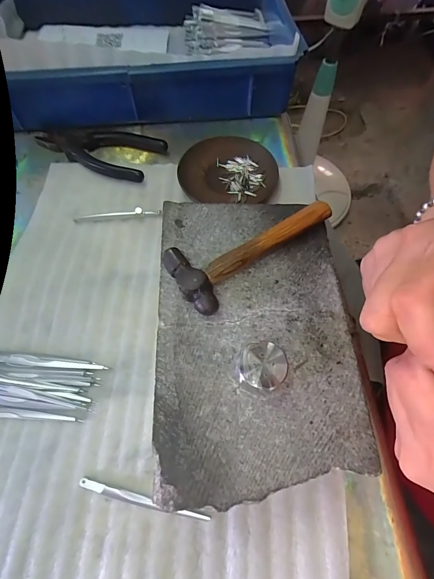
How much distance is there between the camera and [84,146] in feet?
1.42

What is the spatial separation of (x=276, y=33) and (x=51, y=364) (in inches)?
22.37

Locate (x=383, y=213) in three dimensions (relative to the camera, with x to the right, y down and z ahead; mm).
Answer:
(547, -250, 1097)

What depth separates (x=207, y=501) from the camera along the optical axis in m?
0.21

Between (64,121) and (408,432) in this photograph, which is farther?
(64,121)

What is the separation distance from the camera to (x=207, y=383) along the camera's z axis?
9.56 inches

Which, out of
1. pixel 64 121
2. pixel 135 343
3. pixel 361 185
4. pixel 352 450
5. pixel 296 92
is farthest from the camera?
pixel 296 92

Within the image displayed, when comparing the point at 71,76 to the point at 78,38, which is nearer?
the point at 71,76

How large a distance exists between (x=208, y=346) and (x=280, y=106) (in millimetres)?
362

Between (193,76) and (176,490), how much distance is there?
42.1cm

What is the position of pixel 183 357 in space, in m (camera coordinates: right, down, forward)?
(-0.025, 0.051, 0.252)

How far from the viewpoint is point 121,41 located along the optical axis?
0.56m

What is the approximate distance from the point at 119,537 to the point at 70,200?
1.112 feet

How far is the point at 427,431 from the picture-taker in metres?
0.15

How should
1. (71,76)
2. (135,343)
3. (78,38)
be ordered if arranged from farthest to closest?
(78,38), (71,76), (135,343)

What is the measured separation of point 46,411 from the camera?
11.20 inches

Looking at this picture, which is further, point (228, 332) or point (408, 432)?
point (228, 332)

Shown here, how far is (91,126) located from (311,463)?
0.47 meters

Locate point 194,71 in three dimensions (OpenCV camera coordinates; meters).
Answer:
(-0.026, -0.254, 0.390)

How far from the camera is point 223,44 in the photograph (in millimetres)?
498

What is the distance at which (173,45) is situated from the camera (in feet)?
1.88

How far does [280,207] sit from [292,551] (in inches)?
11.07

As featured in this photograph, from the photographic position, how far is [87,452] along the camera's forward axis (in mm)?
272
